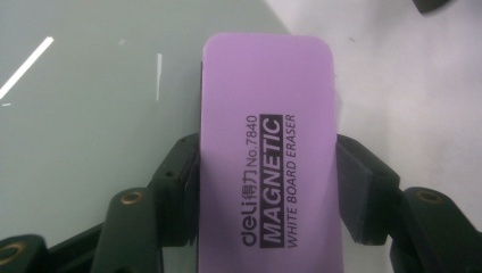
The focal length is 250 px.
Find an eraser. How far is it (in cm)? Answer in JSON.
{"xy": [267, 154], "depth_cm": 7.7}
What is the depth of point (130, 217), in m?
0.056
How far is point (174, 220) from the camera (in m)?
0.066
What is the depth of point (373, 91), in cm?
19.5
